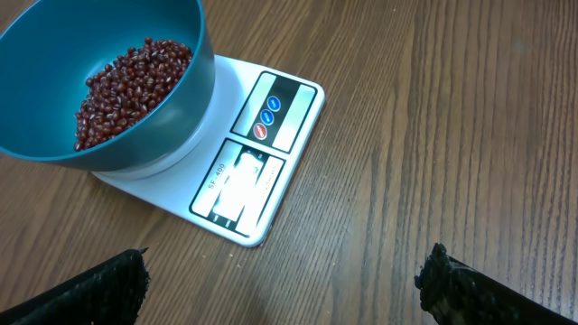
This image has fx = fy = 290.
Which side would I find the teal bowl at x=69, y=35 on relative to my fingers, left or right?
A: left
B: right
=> A
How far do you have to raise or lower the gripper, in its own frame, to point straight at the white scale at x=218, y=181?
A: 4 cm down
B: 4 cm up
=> A
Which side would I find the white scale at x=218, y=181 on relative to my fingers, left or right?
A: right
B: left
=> B
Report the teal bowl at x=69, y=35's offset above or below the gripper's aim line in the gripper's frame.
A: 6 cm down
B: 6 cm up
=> B
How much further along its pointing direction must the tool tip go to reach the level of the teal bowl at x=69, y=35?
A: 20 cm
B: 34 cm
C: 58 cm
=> A
